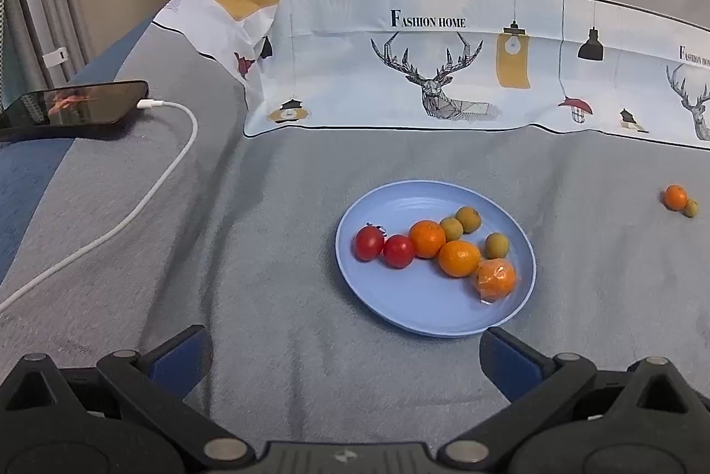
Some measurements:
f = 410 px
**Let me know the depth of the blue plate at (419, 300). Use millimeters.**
about 373 millimeters

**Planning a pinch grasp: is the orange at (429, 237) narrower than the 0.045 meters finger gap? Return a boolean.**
true

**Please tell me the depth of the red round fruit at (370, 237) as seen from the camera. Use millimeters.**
about 394 millimeters

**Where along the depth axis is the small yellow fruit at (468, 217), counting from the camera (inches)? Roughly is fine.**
about 17 inches

